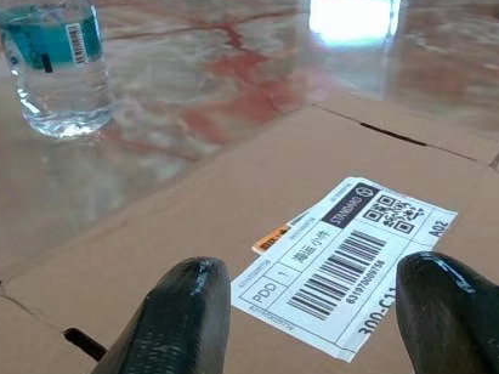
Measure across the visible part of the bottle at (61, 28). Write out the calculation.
Actual size ≈ 5.1 cm
Edges: (4, 48), (96, 17)
Size in the image = √((96 − 4)² + (48 − 17)²) = 97 px
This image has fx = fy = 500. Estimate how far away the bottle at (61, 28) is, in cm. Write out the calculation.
Depth = focal length × actual size / size in the image = 500 × 5.1 / 97 = 26.3 cm
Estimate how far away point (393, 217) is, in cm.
20.5
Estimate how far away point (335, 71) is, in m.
0.396
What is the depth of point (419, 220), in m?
0.204
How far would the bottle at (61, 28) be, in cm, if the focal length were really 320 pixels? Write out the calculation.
Depth = focal length × actual size / size in the image = 320 × 5.1 / 97 = 16.8 cm
